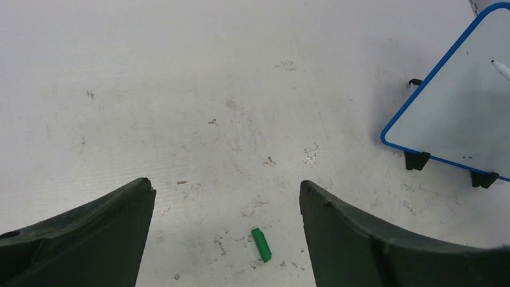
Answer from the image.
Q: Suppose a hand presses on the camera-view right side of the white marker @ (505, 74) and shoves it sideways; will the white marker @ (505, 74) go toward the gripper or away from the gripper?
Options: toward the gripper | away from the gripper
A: toward the gripper
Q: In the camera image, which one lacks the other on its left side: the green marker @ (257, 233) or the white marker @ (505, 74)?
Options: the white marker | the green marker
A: the green marker
